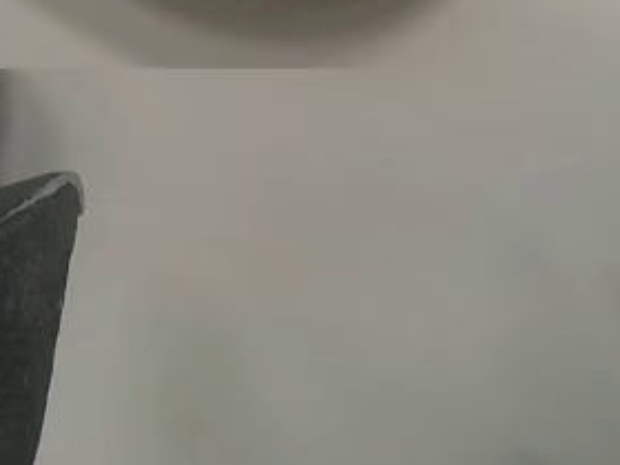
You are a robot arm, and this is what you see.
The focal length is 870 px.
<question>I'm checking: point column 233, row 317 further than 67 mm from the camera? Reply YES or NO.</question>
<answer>YES</answer>
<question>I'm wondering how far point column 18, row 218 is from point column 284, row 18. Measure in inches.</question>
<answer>About 4.7 in</answer>
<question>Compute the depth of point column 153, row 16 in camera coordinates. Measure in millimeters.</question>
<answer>About 186 mm</answer>
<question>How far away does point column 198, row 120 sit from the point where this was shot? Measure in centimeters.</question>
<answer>About 16.9 cm</answer>
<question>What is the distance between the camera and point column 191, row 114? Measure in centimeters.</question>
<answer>About 17.0 cm</answer>
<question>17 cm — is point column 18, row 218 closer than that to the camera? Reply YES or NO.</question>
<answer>YES</answer>
